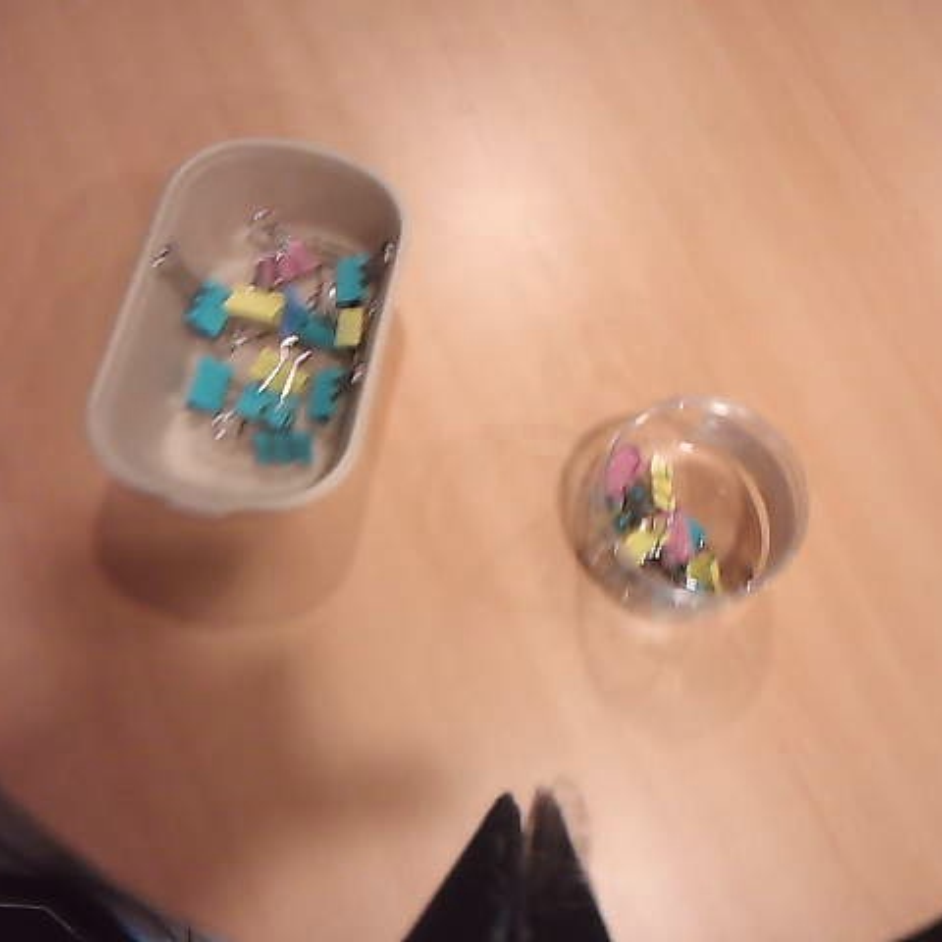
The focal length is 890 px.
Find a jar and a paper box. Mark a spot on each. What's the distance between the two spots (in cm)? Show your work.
Jar: at (683, 505), depth ≈ 47.0 cm
Paper box: at (126, 422), depth ≈ 40.1 cm
Gap in the image plane ≈ 25.9 cm
Depth gap = 47.0 - 40.1 = 6.9 cm
Total distance = sqrt(gap in the image plane^2 + depth gap^2) = sqrt(25.9^2 + 6.9^2) = 26.8 cm
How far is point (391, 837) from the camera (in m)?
0.398
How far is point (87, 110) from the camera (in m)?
0.482
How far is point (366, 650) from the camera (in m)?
0.421
